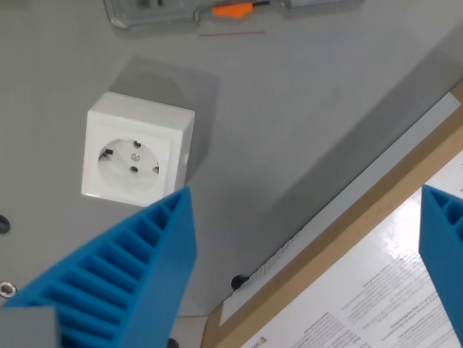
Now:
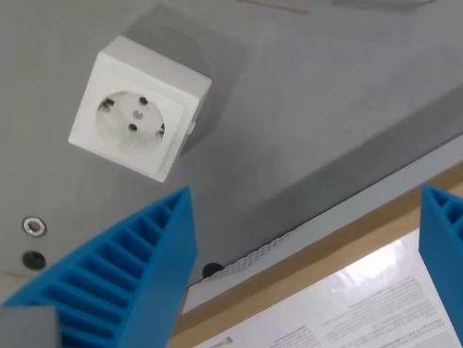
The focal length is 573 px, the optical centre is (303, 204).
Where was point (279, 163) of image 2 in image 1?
[273, 171]
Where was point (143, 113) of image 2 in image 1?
[139, 154]
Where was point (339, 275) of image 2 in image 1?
[344, 259]
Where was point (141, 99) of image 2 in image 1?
[134, 142]
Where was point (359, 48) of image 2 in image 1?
[317, 52]
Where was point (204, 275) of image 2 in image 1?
[234, 287]
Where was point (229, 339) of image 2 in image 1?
[263, 339]
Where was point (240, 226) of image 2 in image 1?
[254, 235]
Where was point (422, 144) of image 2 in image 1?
[398, 124]
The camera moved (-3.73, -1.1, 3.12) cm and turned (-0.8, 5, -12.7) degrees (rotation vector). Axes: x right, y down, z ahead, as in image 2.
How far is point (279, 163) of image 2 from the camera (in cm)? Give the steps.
In image 1: (273, 171)
Lens distortion: small
Without the rotation = (273, 171) rotated by (0.8, -5, 12.7) degrees = (232, 151)
Shift in x = 232 - 279 = -47 px
Pixels from centre = 232 - 303 = -71 px
Depth = (focal length · move right - pixels from centre · move ahead) / shift = (573 · (-3.73) - (-71) · 3.12) / (-47) = (-2137.29 - (-221.52)) / (-47) = -1915.77 / (-47) = 40.8 cm
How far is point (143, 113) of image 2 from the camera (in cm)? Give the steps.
In image 1: (139, 154)
Lens distortion: small
Without the rotation = (139, 154) rotated by (0.8, -5, 12.7) degrees = (100, 103)
Shift in x = 100 - 143 = -43 px
Pixels from centre = 100 - 303 = -203 px
Depth = (focal length · move right - pixels from centre · move ahead) / shift = (573 · (-3.73) - (-203) · 3.12) / (-43) = (-2137.29 - (-633.36)) / (-43) = -1503.93 / (-43) = 35.0 cm
